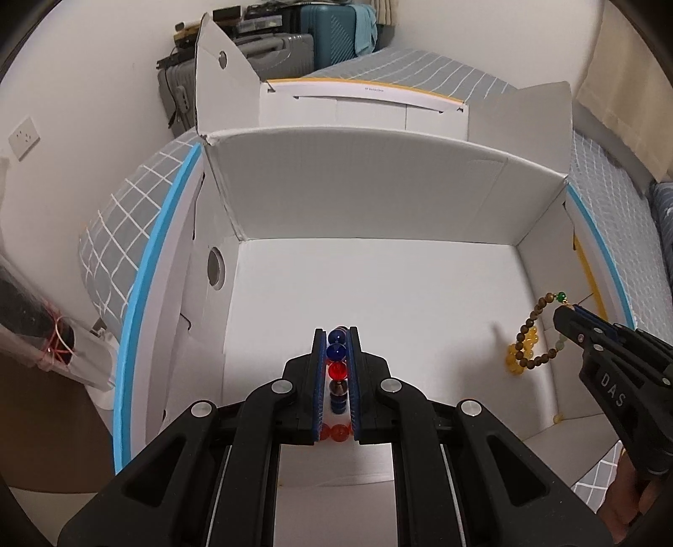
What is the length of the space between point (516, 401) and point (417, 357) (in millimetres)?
116

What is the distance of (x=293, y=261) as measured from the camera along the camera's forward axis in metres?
0.238

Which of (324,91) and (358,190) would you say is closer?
(358,190)

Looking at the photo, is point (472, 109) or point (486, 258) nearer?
point (486, 258)

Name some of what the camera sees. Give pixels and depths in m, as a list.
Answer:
- white box [379, 274]: 0.237 m

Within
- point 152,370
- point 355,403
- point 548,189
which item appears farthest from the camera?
point 548,189

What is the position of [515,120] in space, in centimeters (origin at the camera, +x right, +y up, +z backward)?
(23.8, 20.6, -23.2)

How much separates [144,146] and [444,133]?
822 millimetres

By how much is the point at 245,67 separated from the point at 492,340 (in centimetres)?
39.9

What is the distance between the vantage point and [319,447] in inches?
6.41

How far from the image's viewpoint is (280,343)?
20.1 cm

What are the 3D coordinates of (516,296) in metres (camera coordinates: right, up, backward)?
(0.199, -0.021, -0.233)

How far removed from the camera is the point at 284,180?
187mm

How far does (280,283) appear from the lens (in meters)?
0.227

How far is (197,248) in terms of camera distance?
153 millimetres

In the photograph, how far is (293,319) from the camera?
0.212m

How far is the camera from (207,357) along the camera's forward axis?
0.531 ft

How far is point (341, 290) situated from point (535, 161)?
271mm
